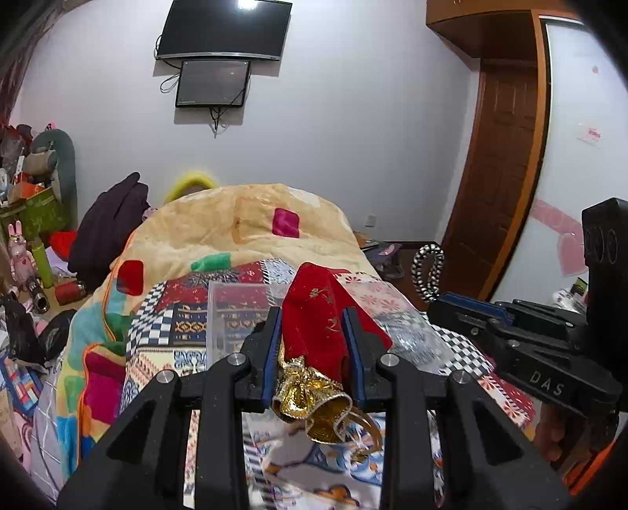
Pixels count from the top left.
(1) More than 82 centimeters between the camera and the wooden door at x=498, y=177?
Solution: yes
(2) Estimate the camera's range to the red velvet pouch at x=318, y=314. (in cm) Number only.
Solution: 11.5
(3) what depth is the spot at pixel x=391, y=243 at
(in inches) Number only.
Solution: 61.9
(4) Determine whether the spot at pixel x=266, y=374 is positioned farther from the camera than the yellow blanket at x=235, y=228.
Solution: no
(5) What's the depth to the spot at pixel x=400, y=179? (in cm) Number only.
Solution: 178.5
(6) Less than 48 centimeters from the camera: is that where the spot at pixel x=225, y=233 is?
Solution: no
